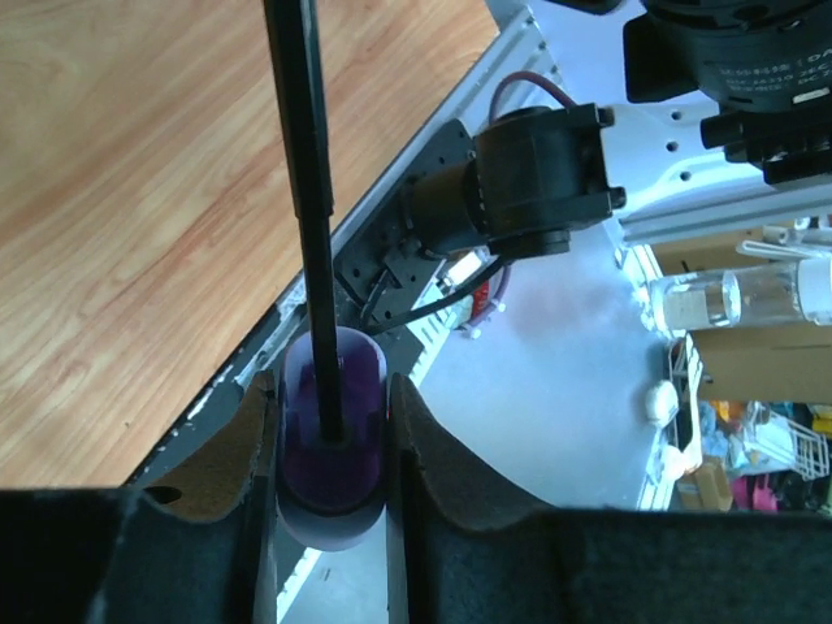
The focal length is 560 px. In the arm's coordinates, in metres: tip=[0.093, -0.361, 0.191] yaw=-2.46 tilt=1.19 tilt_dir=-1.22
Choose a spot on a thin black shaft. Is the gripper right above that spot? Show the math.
Thin black shaft: at (302, 77)
Where the gripper would land: (115, 399)
Offset right in the image ≈ -0.056 m, after correcting for the viewing angle (in raw pixels, the point is right of the landing spot)
Offset up in the image ≈ 0.035 m
Image right, in the arm's axes = (cos(yaw), sin(yaw)) = (cos(-2.46), sin(-2.46)) = (-0.777, -0.630)
Image up, in the arm's axes = (-sin(yaw), cos(yaw)) = (0.630, -0.777)
Move = offset right · image right + offset up · image up = -0.056 · (-0.777, -0.630) + 0.035 · (0.630, -0.777) = (0.066, 0.008) m
Target = tip + move = (0.093, -0.361) + (0.066, 0.008) = (0.159, -0.353) m
Length of the move = √(0.066² + 0.008²) = 0.066 m
Lined up (within 0.02 m)? 0.066 ≥ 0.02, so no
